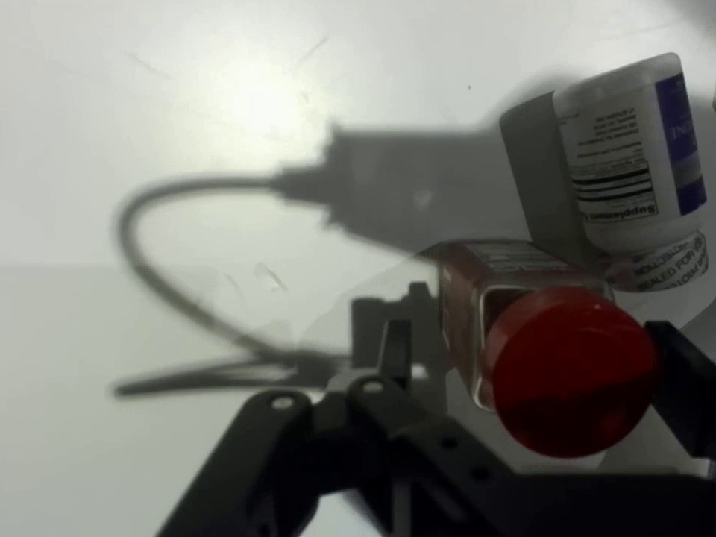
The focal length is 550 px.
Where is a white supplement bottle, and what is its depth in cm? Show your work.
Pixel: (625, 124)
Edge pixels: (614, 70), (658, 289)
Apparent span = √((658 − 614)² + (289 − 70)²) = 223 px
True span ≈ 8.5 cm
Distance = focal length × true span / apparent span = 550 × 8.5 / 223 = 21.0 cm
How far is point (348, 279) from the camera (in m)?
0.239
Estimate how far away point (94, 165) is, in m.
0.218
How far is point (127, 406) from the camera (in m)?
0.241
